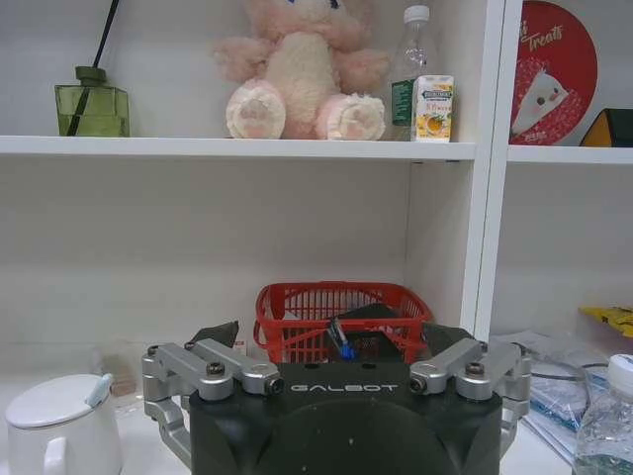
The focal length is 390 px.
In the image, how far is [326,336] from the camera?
504 millimetres

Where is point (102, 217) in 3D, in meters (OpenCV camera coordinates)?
(-0.356, -0.040, 0.655)

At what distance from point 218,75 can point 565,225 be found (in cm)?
66.5

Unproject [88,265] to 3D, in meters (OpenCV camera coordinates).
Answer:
(-0.388, 0.043, 0.669)

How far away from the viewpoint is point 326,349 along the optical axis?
0.531 meters

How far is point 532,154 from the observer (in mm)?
437

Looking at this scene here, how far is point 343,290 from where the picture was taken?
0.690m

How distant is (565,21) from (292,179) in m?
0.472

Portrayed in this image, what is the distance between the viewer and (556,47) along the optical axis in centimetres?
57.0

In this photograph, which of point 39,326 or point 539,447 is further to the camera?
point 39,326

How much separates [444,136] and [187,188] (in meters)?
0.417

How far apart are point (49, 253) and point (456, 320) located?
0.662 metres

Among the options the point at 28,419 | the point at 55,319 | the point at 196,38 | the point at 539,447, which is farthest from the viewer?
the point at 55,319

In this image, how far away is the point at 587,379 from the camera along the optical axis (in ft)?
1.694

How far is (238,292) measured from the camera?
69.2cm

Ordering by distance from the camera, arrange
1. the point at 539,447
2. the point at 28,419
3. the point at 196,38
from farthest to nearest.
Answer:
the point at 196,38, the point at 539,447, the point at 28,419

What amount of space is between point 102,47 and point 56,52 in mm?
86

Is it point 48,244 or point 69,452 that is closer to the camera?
point 69,452

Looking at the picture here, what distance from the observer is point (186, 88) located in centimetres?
62.8

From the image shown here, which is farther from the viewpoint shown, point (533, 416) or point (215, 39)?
point (215, 39)

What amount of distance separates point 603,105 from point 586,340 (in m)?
0.435

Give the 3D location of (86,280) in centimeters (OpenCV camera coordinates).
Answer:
(-39.5, 7.0, 67.4)

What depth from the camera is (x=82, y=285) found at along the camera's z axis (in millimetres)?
675
